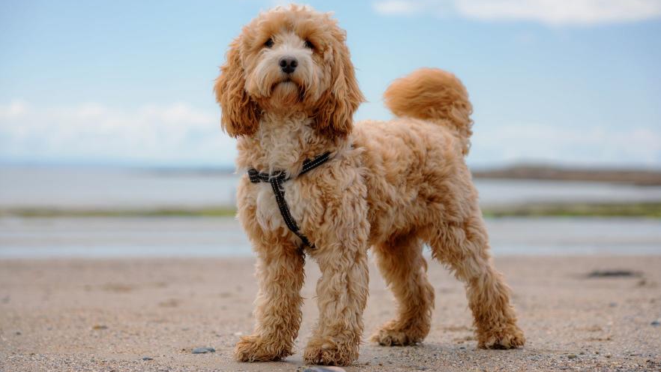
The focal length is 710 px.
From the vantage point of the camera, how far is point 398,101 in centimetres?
676

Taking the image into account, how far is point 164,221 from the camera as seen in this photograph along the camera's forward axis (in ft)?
77.1

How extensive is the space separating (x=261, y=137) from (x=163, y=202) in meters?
29.9

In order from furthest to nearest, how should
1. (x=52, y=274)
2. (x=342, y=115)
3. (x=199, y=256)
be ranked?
(x=199, y=256)
(x=52, y=274)
(x=342, y=115)

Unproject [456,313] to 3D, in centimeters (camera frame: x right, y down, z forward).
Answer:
(153, 155, 870)

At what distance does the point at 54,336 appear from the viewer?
674 cm

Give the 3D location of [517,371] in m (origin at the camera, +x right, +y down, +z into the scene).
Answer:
(1.33, 1.32, 5.10)

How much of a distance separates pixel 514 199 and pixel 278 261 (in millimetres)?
33580

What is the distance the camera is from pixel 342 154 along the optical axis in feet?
16.9

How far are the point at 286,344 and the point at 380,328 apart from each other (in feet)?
5.02

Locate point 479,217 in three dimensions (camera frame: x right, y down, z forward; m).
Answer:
(1.31, 0.28, 6.30)

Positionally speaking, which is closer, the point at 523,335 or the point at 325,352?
the point at 325,352

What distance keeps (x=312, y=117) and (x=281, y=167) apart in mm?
423

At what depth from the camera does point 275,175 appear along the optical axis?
502 cm

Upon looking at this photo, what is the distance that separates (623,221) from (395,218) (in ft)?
72.8

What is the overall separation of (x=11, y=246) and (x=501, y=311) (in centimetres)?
1323

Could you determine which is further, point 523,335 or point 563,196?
point 563,196

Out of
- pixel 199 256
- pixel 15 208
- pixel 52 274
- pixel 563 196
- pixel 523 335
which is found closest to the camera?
pixel 523 335

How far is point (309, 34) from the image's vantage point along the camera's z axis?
4895 millimetres

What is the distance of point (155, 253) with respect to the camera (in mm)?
15527

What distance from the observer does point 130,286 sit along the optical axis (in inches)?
427

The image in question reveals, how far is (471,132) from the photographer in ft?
22.1
